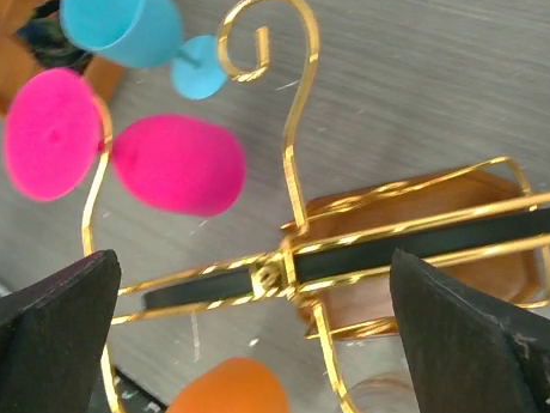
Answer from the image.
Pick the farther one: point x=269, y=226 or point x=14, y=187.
Point x=14, y=187
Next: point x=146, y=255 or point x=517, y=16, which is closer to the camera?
Point x=517, y=16
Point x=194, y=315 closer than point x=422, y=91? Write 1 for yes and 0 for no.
0
